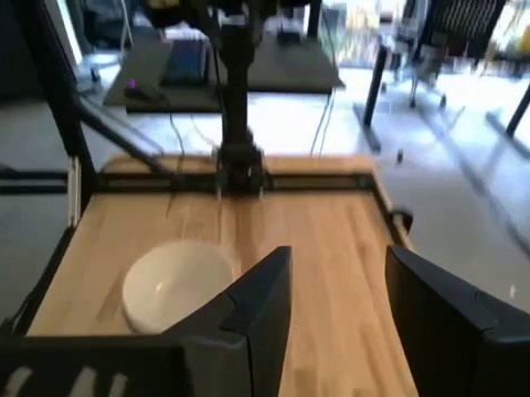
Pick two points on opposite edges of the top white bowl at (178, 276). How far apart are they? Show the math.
True size ~ 15.4 cm
Edges: (124, 312), (219, 249)
Size in the image = sqrt((219 - 124)**2 + (312 - 249)**2) = 114 px
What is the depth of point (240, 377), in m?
0.054
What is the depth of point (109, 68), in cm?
334.7
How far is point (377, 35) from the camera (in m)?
2.673
